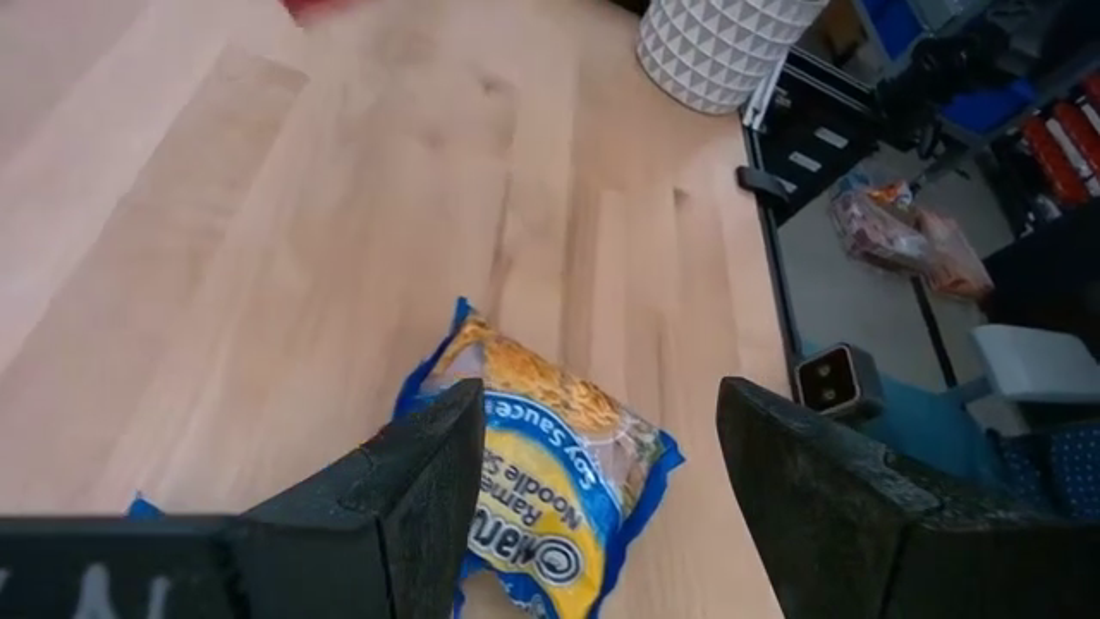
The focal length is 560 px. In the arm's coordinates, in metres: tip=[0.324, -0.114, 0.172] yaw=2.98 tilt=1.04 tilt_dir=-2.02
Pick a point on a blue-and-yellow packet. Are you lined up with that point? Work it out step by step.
Blue-and-yellow packet: pixel (550, 456)
Where the gripper would land if it went straight down: (404, 573)
Gap right in the image ~ 0.045 m
Gap up in the image ~ 0.042 m
Image right, in the arm's axes = (cos(yaw), sin(yaw)) = (cos(2.98), sin(2.98)) = (-0.987, 0.161)
Image up, in the arm's axes = (-sin(yaw), cos(yaw)) = (-0.161, -0.987)
Move = gap right * image right + gap up * image up = 0.045 * (-0.987, 0.161) + 0.042 * (-0.161, -0.987) = (-0.051, -0.034) m
New position = tip + move = (0.324, -0.114) + (-0.051, -0.034) = (0.273, -0.148) m
Length of the move = sqrt((-0.051)**2 + (-0.034)**2) = 0.061 m
Lined up (within 0.02 m)? 0.061 >= 0.02, so no
